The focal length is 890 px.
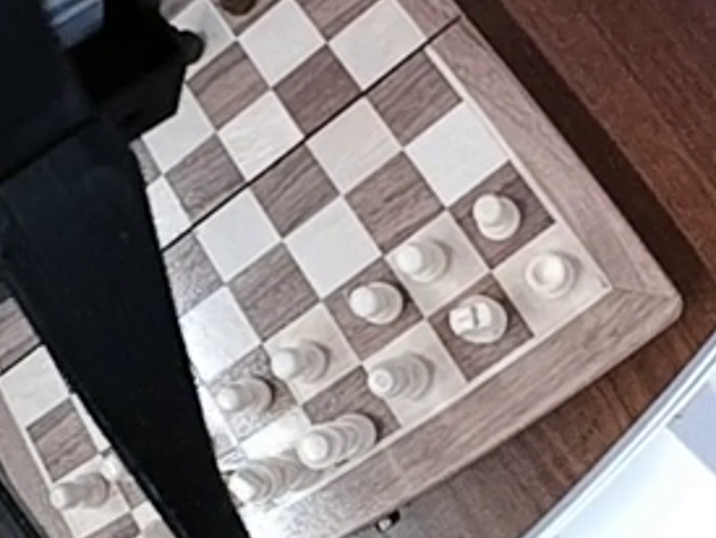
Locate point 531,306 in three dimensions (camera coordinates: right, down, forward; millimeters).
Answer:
(65, 15, 329)

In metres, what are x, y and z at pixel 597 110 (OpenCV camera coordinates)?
(0.099, -0.062, 0.352)

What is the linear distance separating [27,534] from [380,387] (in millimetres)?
239

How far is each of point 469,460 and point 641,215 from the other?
116mm

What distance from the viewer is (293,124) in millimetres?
363

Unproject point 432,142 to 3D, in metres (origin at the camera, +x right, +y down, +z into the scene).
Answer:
(0.029, -0.049, 0.345)

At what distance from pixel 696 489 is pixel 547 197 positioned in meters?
0.128

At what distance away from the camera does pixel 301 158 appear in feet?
1.181

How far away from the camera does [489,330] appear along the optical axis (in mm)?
329

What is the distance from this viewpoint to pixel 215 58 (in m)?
0.377

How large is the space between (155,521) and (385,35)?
0.740 feet

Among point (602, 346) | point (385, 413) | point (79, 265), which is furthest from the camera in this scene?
point (385, 413)

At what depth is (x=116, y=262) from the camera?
96 mm

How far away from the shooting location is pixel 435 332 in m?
0.339

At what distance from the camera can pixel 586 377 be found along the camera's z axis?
32.1 centimetres

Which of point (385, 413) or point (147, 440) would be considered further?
point (385, 413)

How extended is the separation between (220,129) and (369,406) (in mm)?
133

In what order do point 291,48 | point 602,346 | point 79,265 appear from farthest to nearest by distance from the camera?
1. point 291,48
2. point 602,346
3. point 79,265

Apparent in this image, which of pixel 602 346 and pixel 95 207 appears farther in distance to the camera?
pixel 602 346

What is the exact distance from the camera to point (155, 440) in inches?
3.99

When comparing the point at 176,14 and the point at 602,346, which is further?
the point at 176,14

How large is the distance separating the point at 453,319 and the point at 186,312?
11.4 cm

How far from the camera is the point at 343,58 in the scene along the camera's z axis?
1.175 feet
